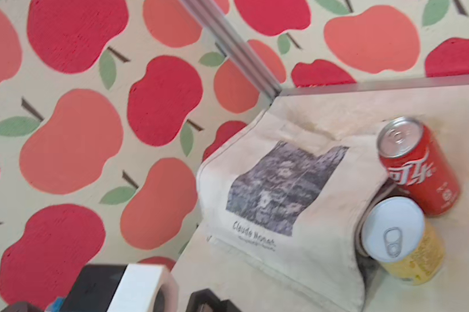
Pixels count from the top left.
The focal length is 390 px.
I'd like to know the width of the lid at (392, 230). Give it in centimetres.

I'd say 6.6 centimetres.

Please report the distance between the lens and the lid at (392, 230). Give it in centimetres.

The lid at (392, 230) sits about 43.4 centimetres away.

